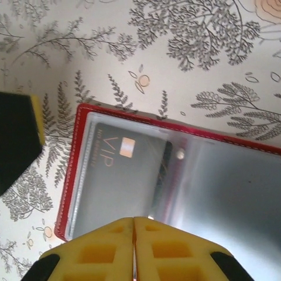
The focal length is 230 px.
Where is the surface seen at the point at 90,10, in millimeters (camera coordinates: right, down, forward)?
(-37, -96, 166)

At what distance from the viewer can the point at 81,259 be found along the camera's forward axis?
6.5 cm

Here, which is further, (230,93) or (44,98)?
(44,98)

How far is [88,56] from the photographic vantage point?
16.6 centimetres

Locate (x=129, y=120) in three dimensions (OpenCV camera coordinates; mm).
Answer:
(-7, -13, 151)

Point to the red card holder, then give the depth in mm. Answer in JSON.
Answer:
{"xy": [68, 176], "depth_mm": 175}

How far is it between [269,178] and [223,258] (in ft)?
0.230

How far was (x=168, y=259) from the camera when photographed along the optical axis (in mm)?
61

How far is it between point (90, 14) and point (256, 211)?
6.61 inches

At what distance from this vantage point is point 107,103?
15.9cm

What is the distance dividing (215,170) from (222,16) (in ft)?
0.277

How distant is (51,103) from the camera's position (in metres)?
0.183

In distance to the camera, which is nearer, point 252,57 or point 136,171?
point 252,57

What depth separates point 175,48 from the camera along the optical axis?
0.137 m

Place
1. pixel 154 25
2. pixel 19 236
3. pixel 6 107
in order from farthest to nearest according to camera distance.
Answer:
pixel 19 236, pixel 154 25, pixel 6 107

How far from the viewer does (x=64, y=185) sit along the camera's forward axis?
17.7cm

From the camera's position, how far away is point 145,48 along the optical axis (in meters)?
0.146

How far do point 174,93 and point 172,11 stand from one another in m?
0.050
